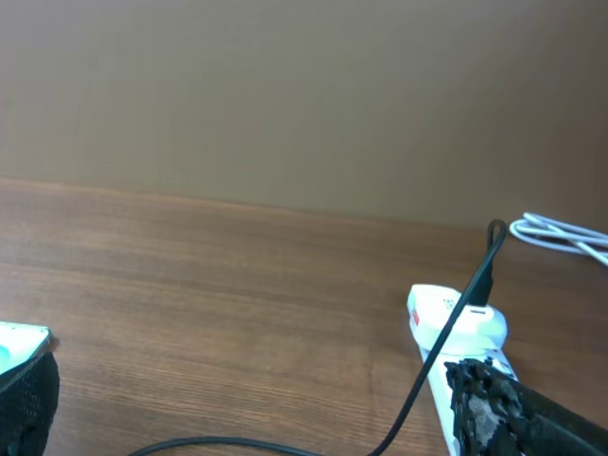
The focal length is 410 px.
Horizontally, the phone near (0, 343) is offset from the gripper to the left.
The gripper's remaining advance to be level with the phone near (0, 343) is 18.9cm.
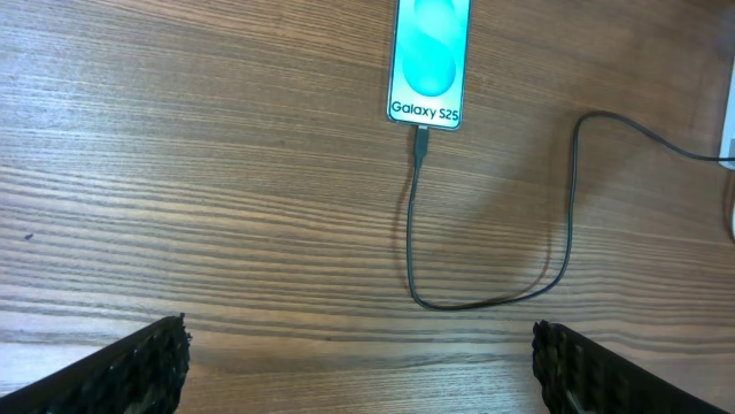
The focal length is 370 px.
Horizontally, the phone near (432, 21) is offset from the gripper to the right.
The gripper's remaining advance to be level with the phone near (432, 21) is 29.5cm.
